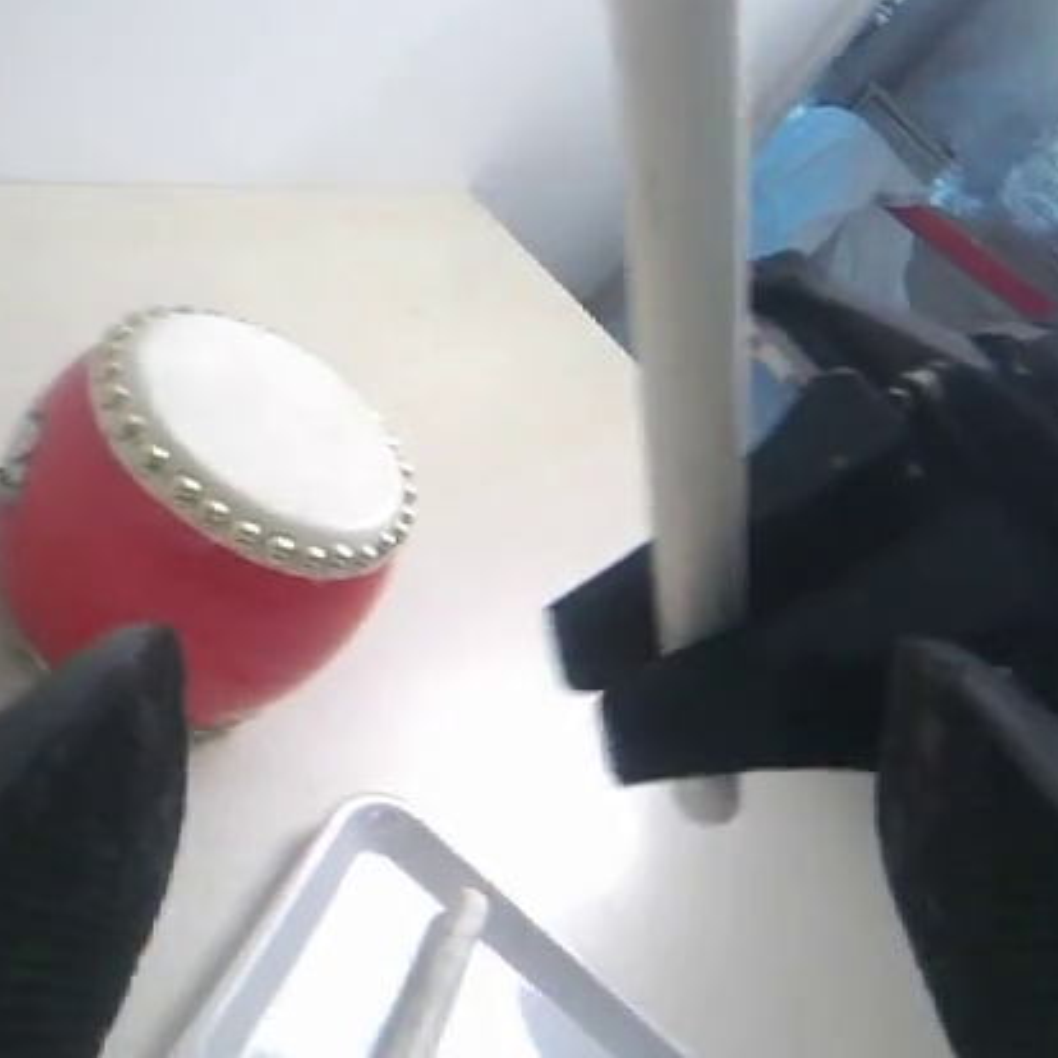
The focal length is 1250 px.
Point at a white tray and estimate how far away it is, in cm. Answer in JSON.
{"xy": [325, 890], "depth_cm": 44.0}
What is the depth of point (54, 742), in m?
0.091
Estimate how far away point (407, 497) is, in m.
0.466
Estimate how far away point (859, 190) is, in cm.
215.7
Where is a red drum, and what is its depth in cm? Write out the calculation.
Pixel: (198, 491)
Opposite edges: (31, 407), (354, 631)
Size in pixels = √((354 - 31)² + (631 - 407)²) = 393 px
Real size ≈ 13.4 cm
Depth = focal length × real size / size in pixels = 1250 × 13.4 / 393 = 42.6 cm
